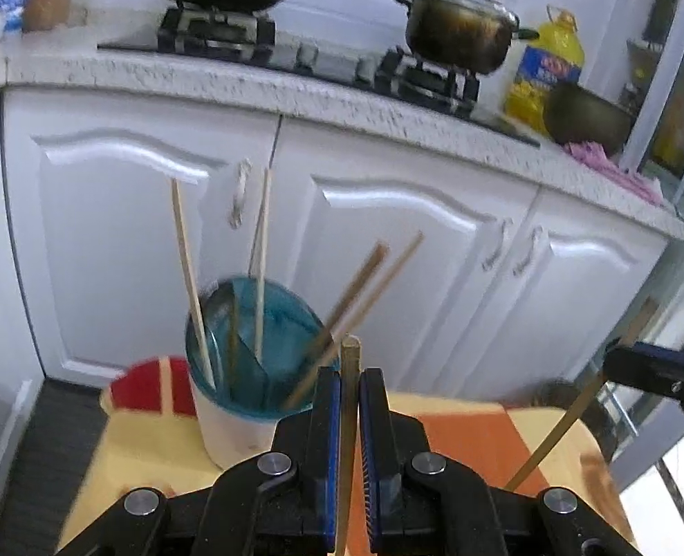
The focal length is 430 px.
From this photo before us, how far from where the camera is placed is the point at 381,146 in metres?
0.596

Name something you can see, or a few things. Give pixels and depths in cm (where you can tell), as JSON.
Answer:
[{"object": "pale wooden chopstick", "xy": [343, 493]}, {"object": "yellow-and-orange table", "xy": [144, 451], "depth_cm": 33.5}, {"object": "floral utensil cup", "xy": [227, 430], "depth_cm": 29.1}]

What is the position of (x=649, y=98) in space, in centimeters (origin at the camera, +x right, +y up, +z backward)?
(84.2, 49.5, -86.6)

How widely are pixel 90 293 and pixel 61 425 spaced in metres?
0.340

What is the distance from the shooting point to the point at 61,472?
665 mm

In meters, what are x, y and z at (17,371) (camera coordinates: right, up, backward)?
(-0.654, -0.187, -0.660)

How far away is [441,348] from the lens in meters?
0.871

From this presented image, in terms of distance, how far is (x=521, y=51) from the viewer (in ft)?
3.176

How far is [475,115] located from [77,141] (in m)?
0.675

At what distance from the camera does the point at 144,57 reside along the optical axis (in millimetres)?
491

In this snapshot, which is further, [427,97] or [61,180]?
[427,97]

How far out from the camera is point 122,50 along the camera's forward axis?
50.4 cm

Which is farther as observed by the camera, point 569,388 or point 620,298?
point 569,388

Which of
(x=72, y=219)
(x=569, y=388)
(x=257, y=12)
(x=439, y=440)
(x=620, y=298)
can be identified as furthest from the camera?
(x=569, y=388)

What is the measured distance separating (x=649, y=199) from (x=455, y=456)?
689 mm

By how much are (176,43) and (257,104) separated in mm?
228

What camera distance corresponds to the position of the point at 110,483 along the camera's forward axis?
297 mm

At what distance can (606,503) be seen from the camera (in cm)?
39.3
